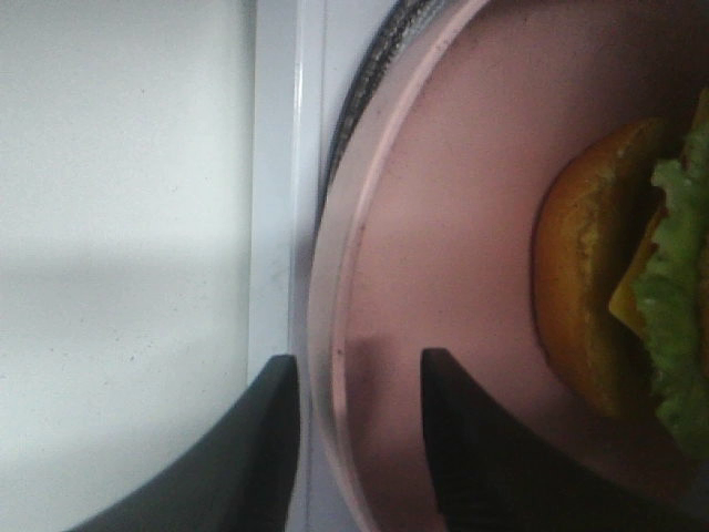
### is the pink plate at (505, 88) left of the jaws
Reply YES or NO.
NO

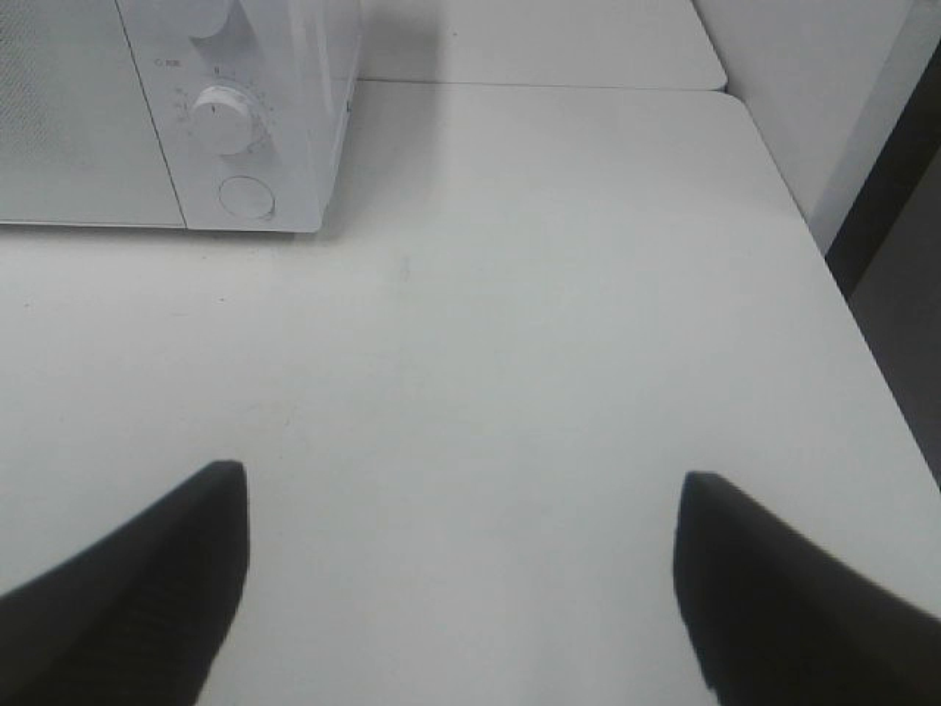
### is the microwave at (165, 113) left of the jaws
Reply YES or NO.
YES

